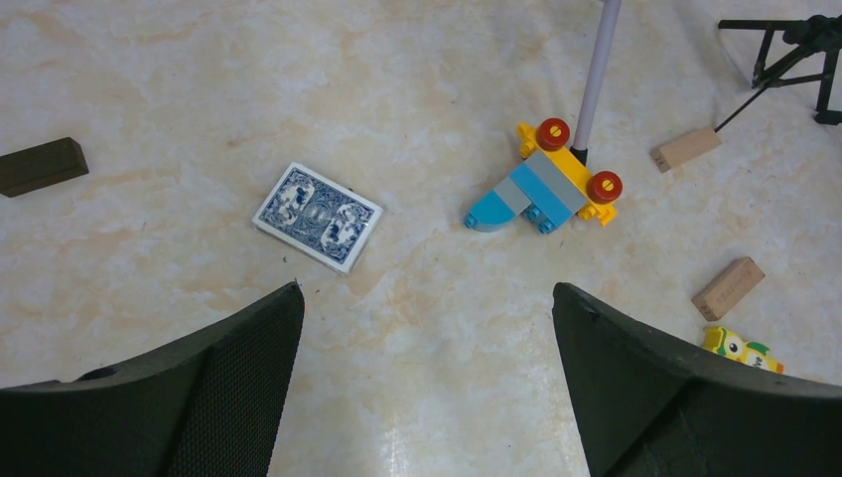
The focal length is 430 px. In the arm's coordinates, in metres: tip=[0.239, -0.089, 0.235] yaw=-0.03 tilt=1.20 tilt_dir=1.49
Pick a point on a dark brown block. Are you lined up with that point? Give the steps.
Dark brown block: pixel (45, 164)
Going straight down, the gripper lands at: (391, 346)
Gap right in the picture ~ -0.286 m
Gap up in the picture ~ 0.136 m
Picture right, in the arm's axes = (cos(yaw), sin(yaw)) = (cos(-0.03), sin(-0.03)) = (1.000, -0.030)
Picture up, in the arm's axes = (-sin(yaw), cos(yaw)) = (0.030, 1.000)
Move = gap right * picture right + gap up * picture up = -0.286 * (1.000, -0.030) + 0.136 * (0.030, 1.000) = (-0.282, 0.145) m
Target = tip + move = (0.239, -0.089) + (-0.282, 0.145) = (-0.043, 0.056) m
Length of the move = sqrt((-0.282)**2 + 0.145**2) = 0.317 m
Lined up (within 0.02 m)? 0.317 >= 0.02, so no
